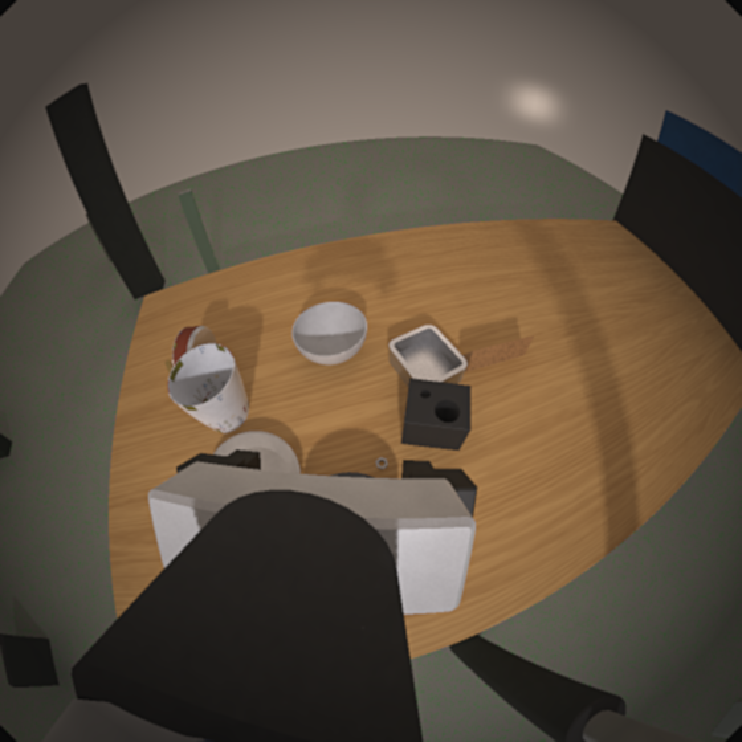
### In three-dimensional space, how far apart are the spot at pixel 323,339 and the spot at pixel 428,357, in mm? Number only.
160

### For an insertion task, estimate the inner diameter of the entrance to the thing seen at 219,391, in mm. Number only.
90

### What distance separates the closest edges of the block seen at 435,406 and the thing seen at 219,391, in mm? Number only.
198

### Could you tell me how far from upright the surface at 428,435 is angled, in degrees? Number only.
0

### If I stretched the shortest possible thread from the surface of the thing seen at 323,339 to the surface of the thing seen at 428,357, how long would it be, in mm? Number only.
34

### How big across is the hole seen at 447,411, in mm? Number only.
29

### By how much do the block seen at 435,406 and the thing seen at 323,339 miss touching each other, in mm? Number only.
86

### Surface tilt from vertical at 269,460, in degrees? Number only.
90

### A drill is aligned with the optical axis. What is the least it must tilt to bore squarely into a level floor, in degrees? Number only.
36

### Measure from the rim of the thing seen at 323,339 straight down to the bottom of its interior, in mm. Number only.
45

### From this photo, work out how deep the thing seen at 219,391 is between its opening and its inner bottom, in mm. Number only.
86

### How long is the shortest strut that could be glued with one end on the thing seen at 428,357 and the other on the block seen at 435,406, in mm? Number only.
7

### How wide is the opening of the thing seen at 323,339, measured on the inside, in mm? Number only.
101

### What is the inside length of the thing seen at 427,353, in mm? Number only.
79

